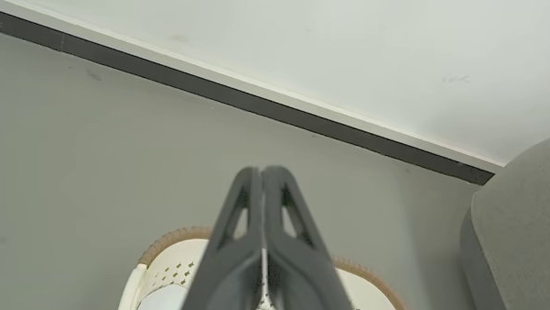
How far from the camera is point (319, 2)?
2.372 feet

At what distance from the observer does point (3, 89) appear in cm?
66.7

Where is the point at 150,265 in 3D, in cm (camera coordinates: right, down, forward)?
(-11.4, 10.1, 40.7)

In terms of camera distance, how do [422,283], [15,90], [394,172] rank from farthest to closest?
[394,172]
[422,283]
[15,90]

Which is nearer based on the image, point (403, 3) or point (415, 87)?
point (403, 3)

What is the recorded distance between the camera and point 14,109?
65.2 cm

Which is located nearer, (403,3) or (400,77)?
(403,3)

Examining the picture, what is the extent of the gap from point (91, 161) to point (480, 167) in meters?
0.78

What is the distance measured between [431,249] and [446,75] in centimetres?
31.4

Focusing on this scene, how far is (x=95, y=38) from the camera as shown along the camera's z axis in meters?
0.75

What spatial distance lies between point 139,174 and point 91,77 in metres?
0.23

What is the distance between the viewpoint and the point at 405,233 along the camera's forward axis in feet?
2.66

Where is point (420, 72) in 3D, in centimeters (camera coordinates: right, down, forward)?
(26.2, -14.9, 81.7)

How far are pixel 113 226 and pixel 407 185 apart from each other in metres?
0.58

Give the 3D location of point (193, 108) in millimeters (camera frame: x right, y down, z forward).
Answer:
(-150, -86, 817)

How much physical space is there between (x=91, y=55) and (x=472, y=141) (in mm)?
763

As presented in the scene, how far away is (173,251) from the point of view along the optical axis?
0.44 metres

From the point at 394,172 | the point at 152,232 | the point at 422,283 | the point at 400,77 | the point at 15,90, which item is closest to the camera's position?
the point at 152,232

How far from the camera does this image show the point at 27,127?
0.64 m

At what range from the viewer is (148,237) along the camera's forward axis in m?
0.60

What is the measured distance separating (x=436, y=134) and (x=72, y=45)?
0.71 metres

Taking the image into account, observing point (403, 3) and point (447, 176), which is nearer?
point (403, 3)

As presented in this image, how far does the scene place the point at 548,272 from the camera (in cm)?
57.2
